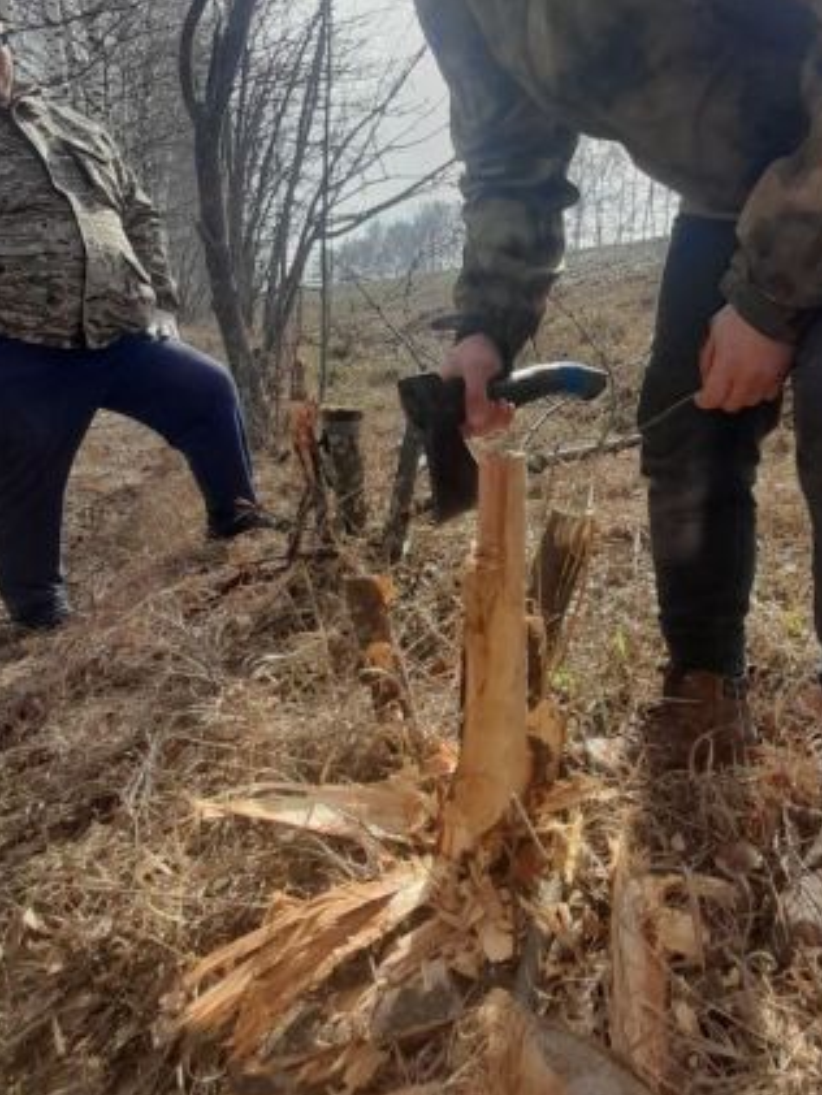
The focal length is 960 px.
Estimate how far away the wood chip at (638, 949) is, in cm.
136.6
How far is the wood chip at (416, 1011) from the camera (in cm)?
142.2
